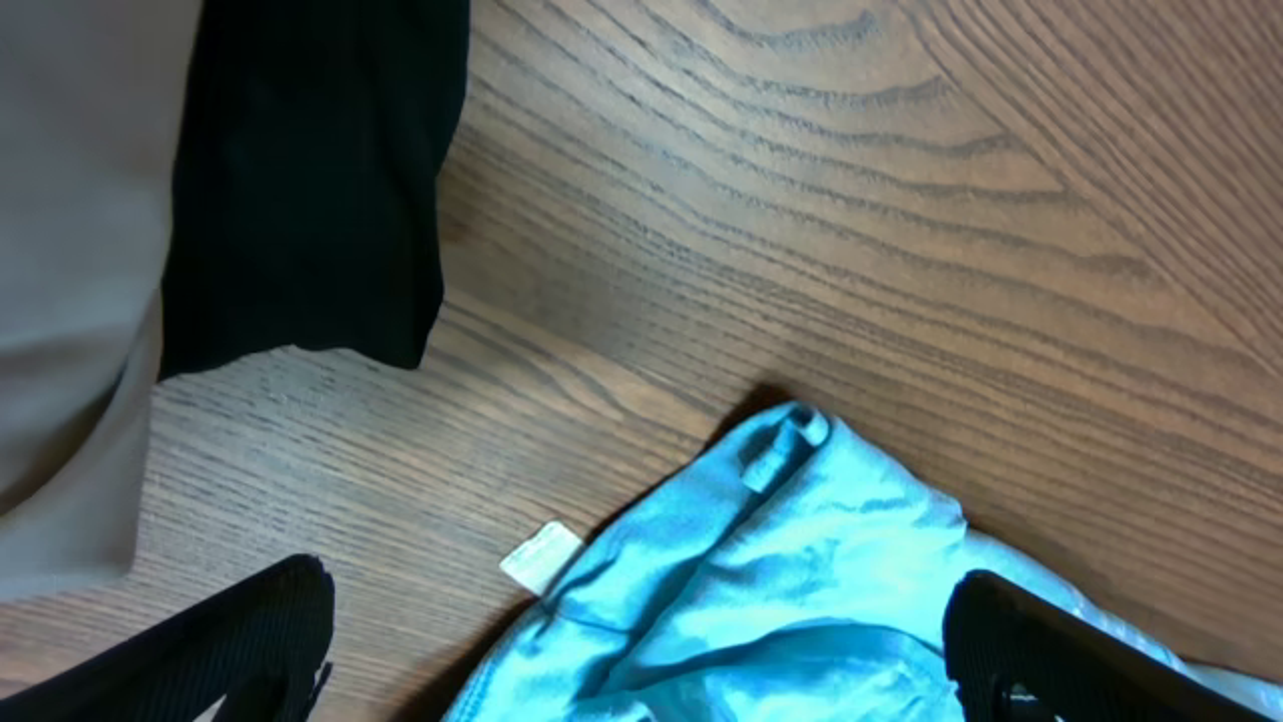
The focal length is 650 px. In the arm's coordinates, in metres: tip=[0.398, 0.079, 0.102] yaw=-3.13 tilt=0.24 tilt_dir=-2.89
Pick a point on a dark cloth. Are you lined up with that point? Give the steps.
Dark cloth: at (323, 107)
Spot straight below the gripper: (555, 334)
Gap right in the picture ≈ -0.040 m
Gap up in the picture ≈ 0.065 m
Picture right, in the arm's axes = (cos(yaw), sin(yaw)) = (cos(-3.13), sin(-3.13)) = (-1.000, -0.012)
Picture up, in the arm's axes = (-sin(yaw), cos(yaw)) = (0.012, -1.000)
Move = gap right × picture right + gap up × picture up = -0.040 × (-1.000, -0.012) + 0.065 × (0.012, -1.000) = (0.041, -0.065) m
New position = tip + move = (0.398, 0.079) + (0.041, -0.065) = (0.439, 0.014) m
Distance to move = √(0.041² + (-0.065)²) = 0.077 m
Lined up (within 0.02 m)? 0.077 ≥ 0.02, so no
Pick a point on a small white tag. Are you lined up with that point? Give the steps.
Small white tag: at (546, 554)
Spot straight below the gripper: (555, 334)
Gap right in the picture ≈ -0.007 m
Gap up in the picture ≈ -0.081 m
Picture right, in the arm's axes = (cos(yaw), sin(yaw)) = (cos(-3.13), sin(-3.13)) = (-1.000, -0.012)
Picture up, in the arm's axes = (-sin(yaw), cos(yaw)) = (0.012, -1.000)
Move = gap right × picture right + gap up × picture up = -0.007 × (-1.000, -0.012) + (-0.081) × (0.012, -1.000) = (0.006, 0.081) m
New position = tip + move = (0.398, 0.079) + (0.006, 0.081) = (0.404, 0.160) m
Distance to move = √(0.006² + 0.081²) = 0.081 m
Lined up (within 0.02 m)? 0.081 ≥ 0.02, so no
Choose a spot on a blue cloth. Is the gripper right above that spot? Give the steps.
Blue cloth: at (746, 608)
Spot straight below the gripper: (555, 334)
Gap right in the picture ≈ 0.056 m
Gap up in the picture ≈ -0.091 m
Picture right, in the arm's axes = (cos(yaw), sin(yaw)) = (cos(-3.13), sin(-3.13)) = (-1.000, -0.012)
Picture up, in the arm's axes = (-sin(yaw), cos(yaw)) = (0.012, -1.000)
Move = gap right × picture right + gap up × picture up = 0.056 × (-1.000, -0.012) + (-0.091) × (0.012, -1.000) = (-0.057, 0.090) m
New position = tip + move = (0.398, 0.079) + (-0.057, 0.090) = (0.341, 0.169) m
Distance to move = √((-0.057)² + 0.090²) = 0.107 m
Lined up (within 0.02 m)? 0.107 ≥ 0.02, so no
